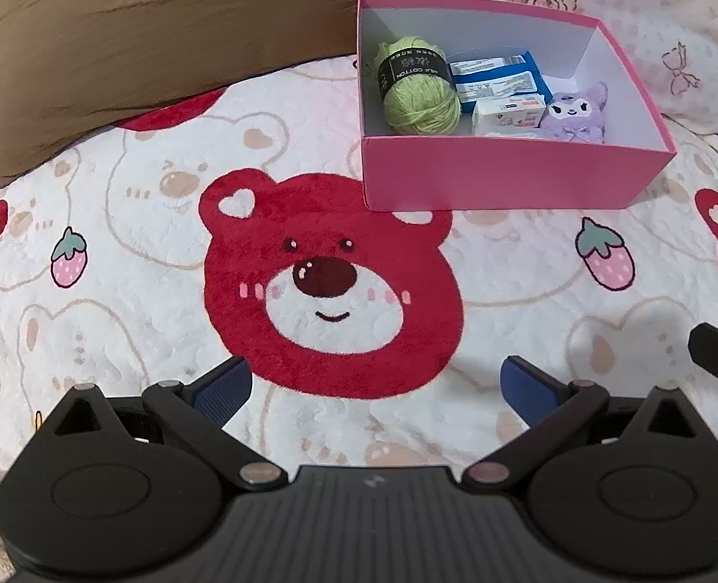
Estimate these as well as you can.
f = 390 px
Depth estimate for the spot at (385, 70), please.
Approximately 31.9 centimetres.

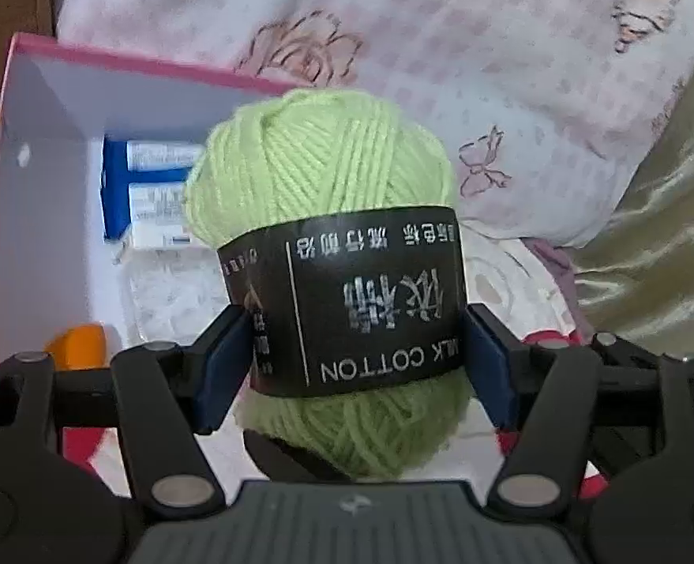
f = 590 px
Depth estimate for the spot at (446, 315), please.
Approximately 14.0 centimetres.

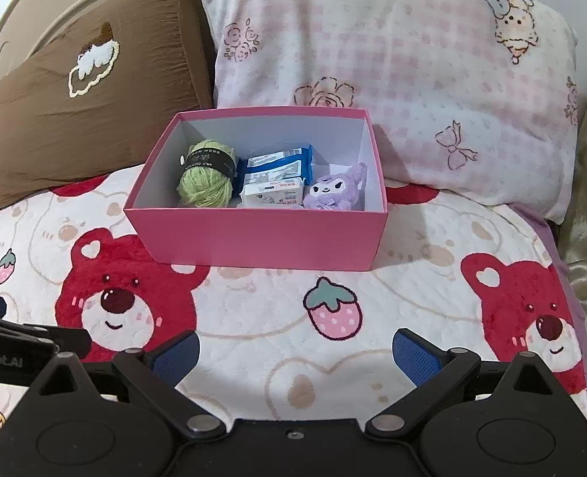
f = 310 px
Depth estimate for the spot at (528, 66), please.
Approximately 29.0 centimetres.

